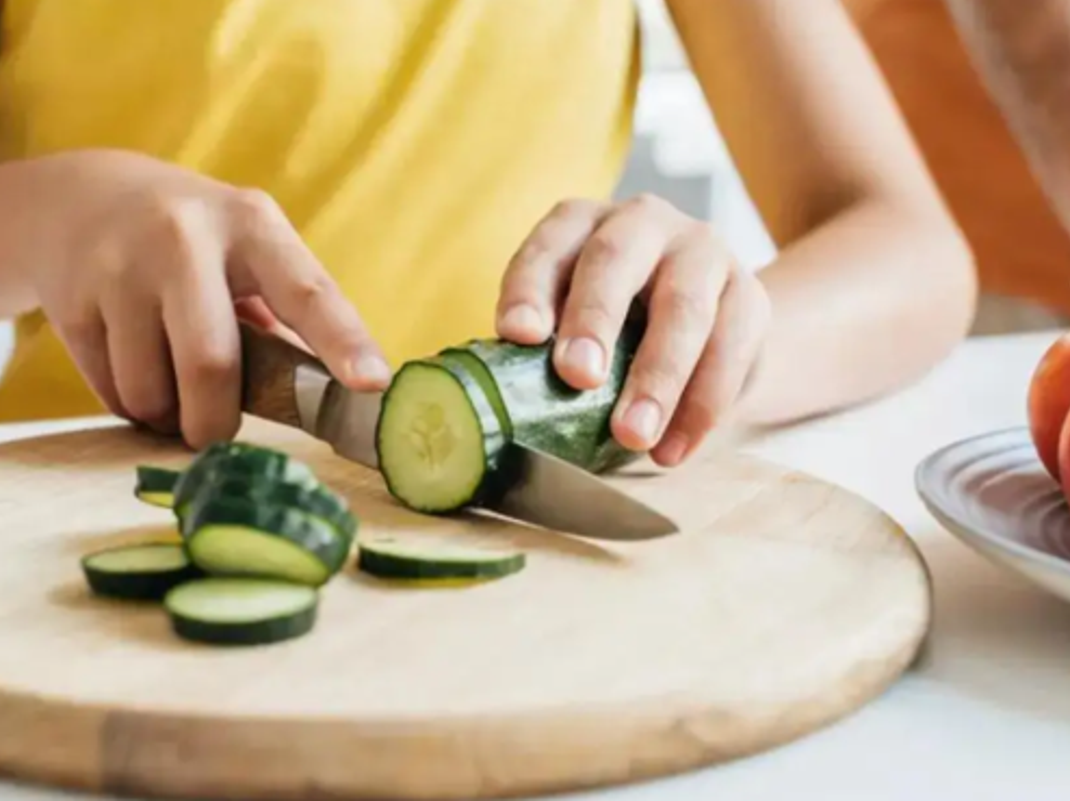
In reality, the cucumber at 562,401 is 5.1cm wide.
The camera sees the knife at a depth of 76.7cm.
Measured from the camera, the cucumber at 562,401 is 73.4cm away.
